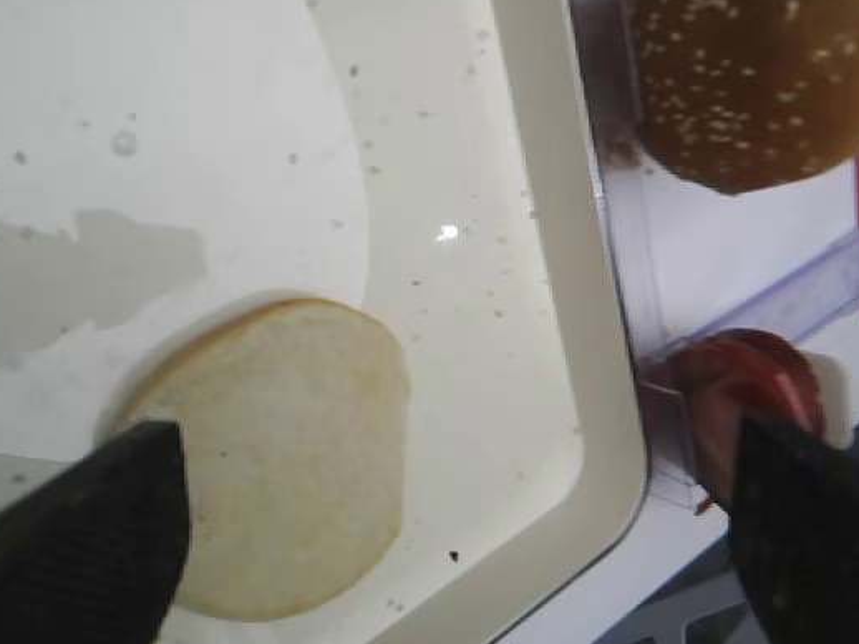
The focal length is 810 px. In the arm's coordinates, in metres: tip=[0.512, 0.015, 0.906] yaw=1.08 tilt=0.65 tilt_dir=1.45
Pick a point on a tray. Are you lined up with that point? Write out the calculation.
Tray: pixel (372, 146)
Spot straight below the gripper: (214, 349)
Offset right in the picture ≈ 0.050 m
Offset up in the picture ≈ 0.051 m
Picture right, in the arm's axes = (cos(yaw), sin(yaw)) = (cos(1.08), sin(1.08)) = (0.471, 0.882)
Picture up, in the arm's axes = (-sin(yaw), cos(yaw)) = (-0.882, 0.471)
Move = offset right * picture right + offset up * picture up = 0.050 * (0.471, 0.882) + 0.051 * (-0.882, 0.471) = (-0.021, 0.068) m
New position = tip + move = (0.512, 0.015) + (-0.021, 0.068) = (0.491, 0.083) m
Distance to move = sqrt((-0.021)^2 + 0.068^2) = 0.071 m
Lined up (within 0.02 m)? 0.071 >= 0.02, so no
